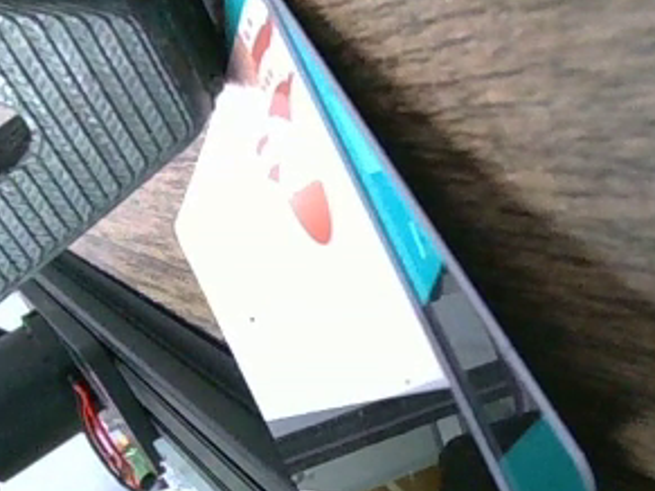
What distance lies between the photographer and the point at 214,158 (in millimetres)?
102

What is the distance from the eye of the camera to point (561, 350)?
0.218 feet

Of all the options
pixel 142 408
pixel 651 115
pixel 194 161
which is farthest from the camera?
pixel 142 408

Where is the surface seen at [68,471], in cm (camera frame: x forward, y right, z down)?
(78.7, -22.4, 19.7)

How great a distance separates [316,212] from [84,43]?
0.03m

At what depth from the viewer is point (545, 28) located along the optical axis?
4.9 cm

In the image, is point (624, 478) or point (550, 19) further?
point (624, 478)

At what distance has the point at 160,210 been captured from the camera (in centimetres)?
15.6

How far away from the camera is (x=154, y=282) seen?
0.20 meters

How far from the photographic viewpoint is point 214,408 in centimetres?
24.2

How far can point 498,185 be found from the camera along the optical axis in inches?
2.43

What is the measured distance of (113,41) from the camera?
7.7 cm

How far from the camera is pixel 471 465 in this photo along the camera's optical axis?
0.07 metres

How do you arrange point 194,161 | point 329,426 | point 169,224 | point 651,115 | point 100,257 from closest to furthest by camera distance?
1. point 651,115
2. point 329,426
3. point 194,161
4. point 169,224
5. point 100,257

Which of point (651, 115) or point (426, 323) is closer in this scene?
point (651, 115)

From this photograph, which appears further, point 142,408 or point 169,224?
point 142,408

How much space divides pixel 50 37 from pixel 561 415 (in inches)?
2.12

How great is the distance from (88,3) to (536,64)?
1.65 inches

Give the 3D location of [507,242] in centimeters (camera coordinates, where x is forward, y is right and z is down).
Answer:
(6.5, 1.3, 0.0)

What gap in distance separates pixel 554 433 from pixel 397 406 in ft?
0.06

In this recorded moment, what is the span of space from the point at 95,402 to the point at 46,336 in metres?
0.04

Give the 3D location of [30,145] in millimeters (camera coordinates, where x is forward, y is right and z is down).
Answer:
(84, -27, -9)
